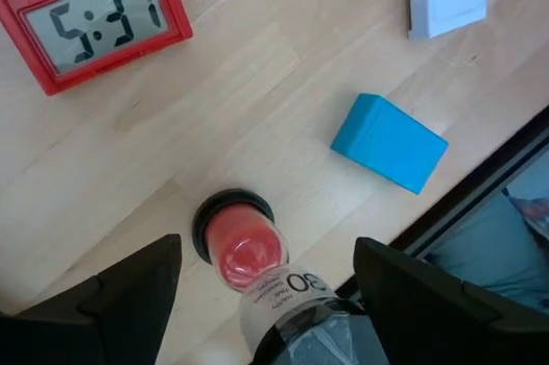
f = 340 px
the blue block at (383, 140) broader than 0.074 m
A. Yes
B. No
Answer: B. No
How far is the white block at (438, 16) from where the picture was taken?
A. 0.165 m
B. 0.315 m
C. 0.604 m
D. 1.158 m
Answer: A. 0.165 m
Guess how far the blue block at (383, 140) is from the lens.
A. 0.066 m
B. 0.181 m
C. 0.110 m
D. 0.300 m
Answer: B. 0.181 m
